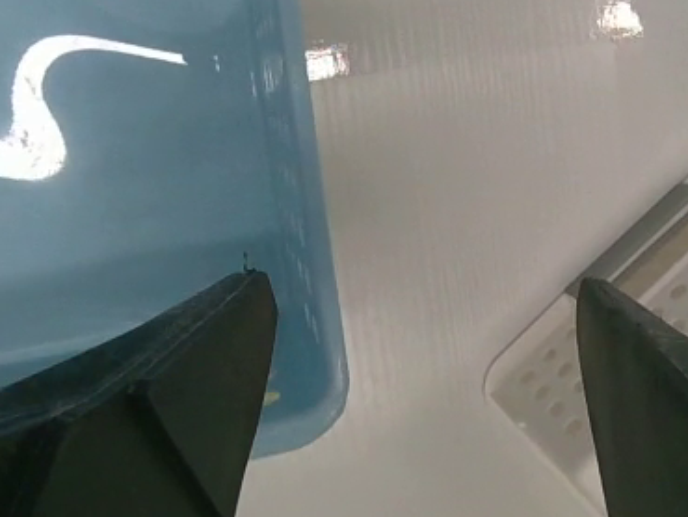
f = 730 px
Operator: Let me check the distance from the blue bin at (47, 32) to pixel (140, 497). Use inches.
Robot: About 8.8 in.
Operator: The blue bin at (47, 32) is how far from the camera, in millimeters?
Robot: About 271 mm.
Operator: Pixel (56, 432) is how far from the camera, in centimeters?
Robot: About 7.6 cm.
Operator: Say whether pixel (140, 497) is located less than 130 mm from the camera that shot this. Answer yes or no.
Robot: Yes.
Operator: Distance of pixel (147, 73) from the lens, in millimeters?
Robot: About 279 mm.
